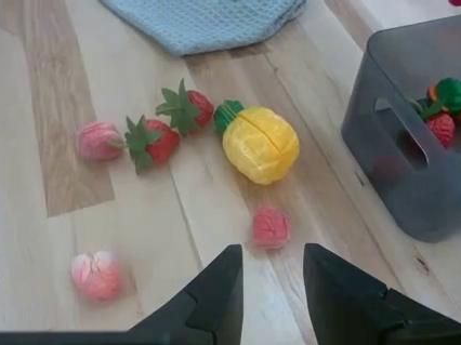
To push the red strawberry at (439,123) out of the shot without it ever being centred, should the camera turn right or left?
left

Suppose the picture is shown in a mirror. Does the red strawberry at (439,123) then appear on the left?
yes

